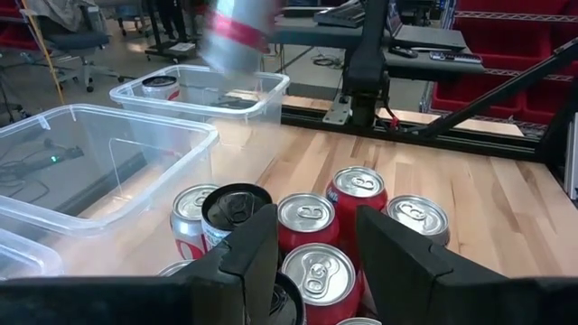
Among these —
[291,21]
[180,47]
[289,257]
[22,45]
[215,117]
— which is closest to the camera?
[289,257]

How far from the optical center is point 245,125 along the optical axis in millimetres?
407

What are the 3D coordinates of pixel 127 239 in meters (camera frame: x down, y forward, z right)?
(0.074, 0.288, -0.162)

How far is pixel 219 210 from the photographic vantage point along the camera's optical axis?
22.0cm

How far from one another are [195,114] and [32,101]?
12.438ft

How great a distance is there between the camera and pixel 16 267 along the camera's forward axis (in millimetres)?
198

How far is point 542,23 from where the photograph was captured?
1.988 m

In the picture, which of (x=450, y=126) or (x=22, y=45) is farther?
(x=22, y=45)

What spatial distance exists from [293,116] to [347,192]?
43.9cm

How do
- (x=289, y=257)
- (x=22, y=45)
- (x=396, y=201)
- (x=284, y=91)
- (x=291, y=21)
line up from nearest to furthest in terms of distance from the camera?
(x=289, y=257), (x=396, y=201), (x=284, y=91), (x=291, y=21), (x=22, y=45)

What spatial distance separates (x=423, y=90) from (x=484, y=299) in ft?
11.087

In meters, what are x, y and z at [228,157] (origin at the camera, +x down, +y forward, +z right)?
(-0.012, 0.427, -0.093)

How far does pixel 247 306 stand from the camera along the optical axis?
0.060m

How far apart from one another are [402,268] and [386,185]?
1.481 feet

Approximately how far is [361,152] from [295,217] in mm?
367

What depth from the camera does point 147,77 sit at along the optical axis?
50.3 cm

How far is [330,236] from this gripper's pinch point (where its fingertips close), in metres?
0.154

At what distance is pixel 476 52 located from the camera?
85.87 inches

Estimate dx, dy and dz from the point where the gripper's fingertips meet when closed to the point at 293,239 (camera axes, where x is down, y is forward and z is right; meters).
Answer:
(0.044, 0.137, -0.008)

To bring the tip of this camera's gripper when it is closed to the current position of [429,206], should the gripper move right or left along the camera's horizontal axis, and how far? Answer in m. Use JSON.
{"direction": "right", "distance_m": 0.119}

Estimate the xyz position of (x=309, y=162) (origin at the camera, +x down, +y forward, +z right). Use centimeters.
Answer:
(-0.7, 56.2, 3.4)

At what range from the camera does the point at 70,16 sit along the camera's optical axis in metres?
3.369

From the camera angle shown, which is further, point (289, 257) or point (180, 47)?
point (180, 47)

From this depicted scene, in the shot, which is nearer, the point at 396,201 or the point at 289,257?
the point at 289,257

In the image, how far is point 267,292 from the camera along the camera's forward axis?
0.271 ft

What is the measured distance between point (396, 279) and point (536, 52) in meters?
2.785

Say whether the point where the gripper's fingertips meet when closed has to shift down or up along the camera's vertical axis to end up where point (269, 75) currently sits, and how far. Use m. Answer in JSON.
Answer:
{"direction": "up", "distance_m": 0.177}
